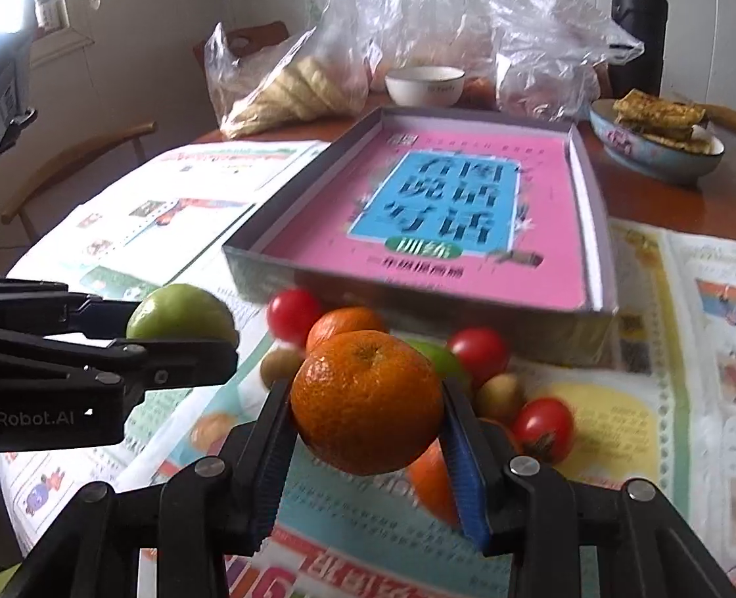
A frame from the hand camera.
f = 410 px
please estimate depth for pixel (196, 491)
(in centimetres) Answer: 6.7 centimetres
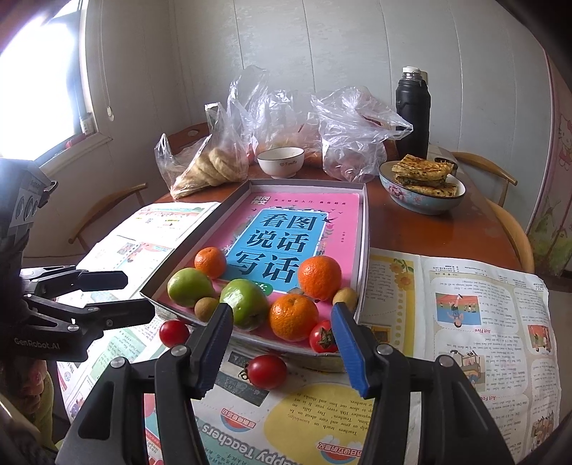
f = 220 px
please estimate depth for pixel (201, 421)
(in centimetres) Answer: 13.2 centimetres
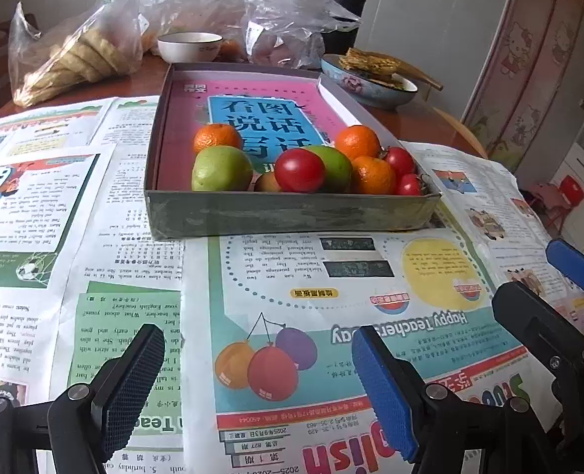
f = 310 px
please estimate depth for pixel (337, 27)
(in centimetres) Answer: 43.9 centimetres
